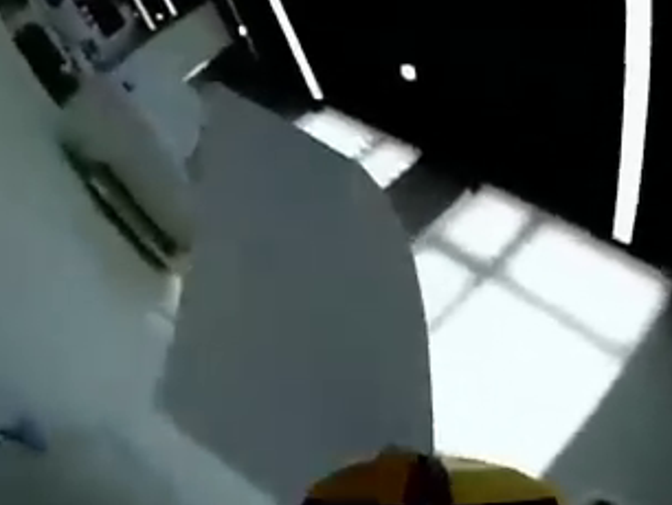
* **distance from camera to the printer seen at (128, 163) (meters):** 0.8
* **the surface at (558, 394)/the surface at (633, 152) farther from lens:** surface at (558, 394)
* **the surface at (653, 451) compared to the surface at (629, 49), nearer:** surface at (629, 49)
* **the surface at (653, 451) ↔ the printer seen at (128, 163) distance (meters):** 2.6
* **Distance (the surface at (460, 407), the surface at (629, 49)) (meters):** 2.1
